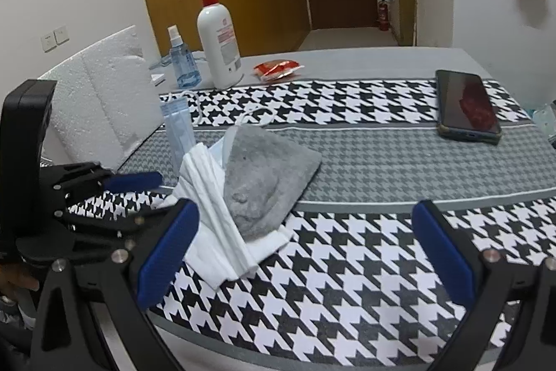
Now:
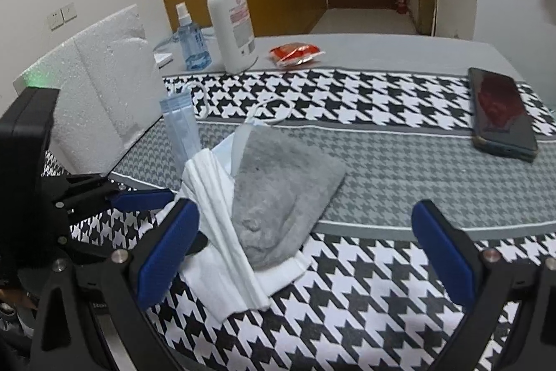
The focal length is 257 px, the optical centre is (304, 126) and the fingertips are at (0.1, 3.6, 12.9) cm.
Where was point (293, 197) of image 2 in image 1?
[275, 179]
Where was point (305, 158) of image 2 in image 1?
[285, 148]
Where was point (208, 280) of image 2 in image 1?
[203, 254]
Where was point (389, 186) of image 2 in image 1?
[359, 171]
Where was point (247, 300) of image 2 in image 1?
[238, 268]
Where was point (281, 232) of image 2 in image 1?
[265, 207]
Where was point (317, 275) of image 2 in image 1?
[298, 245]
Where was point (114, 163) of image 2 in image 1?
[115, 168]
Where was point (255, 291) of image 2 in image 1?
[244, 256]
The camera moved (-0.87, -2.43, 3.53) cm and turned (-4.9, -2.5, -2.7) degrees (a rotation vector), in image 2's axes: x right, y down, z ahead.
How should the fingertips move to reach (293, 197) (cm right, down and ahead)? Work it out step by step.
In image 1: (275, 179)
Lens distortion: small
With the camera's turn undone = (275, 179) rotated by (4.9, 2.5, 2.7) degrees = (285, 155)
Shift in y = 155 - 197 = -42 px
Pixels from centre = 155 - 126 = 29 px
Depth = (focal length × move down - pixels from centre × move ahead) / shift = (257 × (-2.43) - 29 × 3.53) / (-42) = (-624.51 - 102.37) / (-42) = -726.88 / (-42) = 17.3 cm
Right of the camera = (x - centre x) × depth / focal length = (293 - 304) × 17.3 / 257 = -0.7 cm
Down from the camera = (y - centre y) × depth / focal length = (197 - 126) × 17.3 / 257 = 4.8 cm
Offset = (right, down, depth) - fingertips = (-0.7, 4.8, 17.3) - (0.1, 3.6, 12.9) = (-0.8, 1.2, 4.4) cm
Between the fingers? no
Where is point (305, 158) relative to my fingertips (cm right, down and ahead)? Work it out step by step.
In image 1: (285, 148)
Lens distortion: small
With the camera's turn undone = (285, 148) rotated by (4.9, 2.5, 2.7) degrees = (296, 125)
Shift in y = 125 - 158 = -33 px
Pixels from centre = 125 - 126 = -1 px
Depth = (focal length × move down - pixels from centre × move ahead) / shift = (257 × (-2.43) - (-1) × 3.53) / (-33) = (-624.51 - (-3.53)) / (-33) = -620.98 / (-33) = 18.8 cm
Right of the camera = (x - centre x) × depth / focal length = (305 - 304) × 18.8 / 257 = 0.1 cm
Down from the camera = (y - centre y) × depth / focal length = (158 - 126) × 18.8 / 257 = 2.3 cm
Offset = (right, down, depth) - fingertips = (0.1, 2.3, 18.8) - (0.1, 3.6, 12.9) = (0.0, -1.3, 5.9) cm
Between the fingers? no
